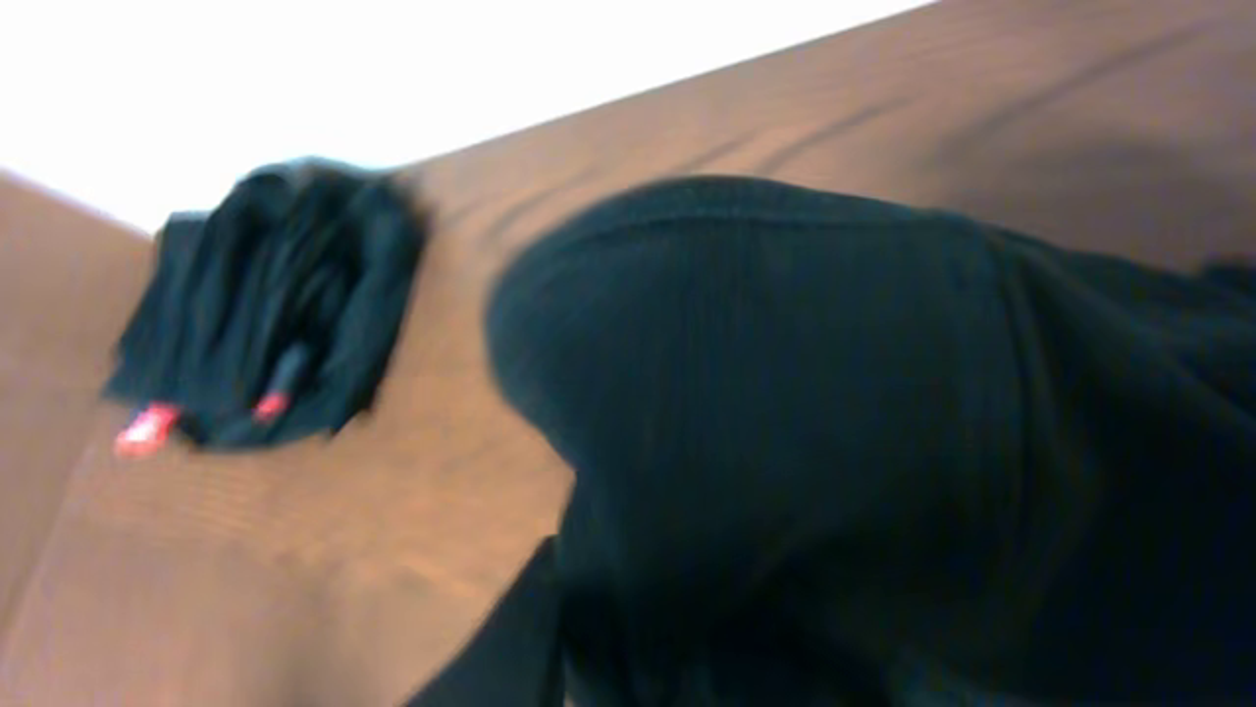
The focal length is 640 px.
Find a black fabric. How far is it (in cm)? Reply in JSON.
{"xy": [285, 268], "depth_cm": 46.4}
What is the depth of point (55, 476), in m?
0.728
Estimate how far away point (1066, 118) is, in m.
0.292
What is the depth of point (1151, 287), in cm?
24.2
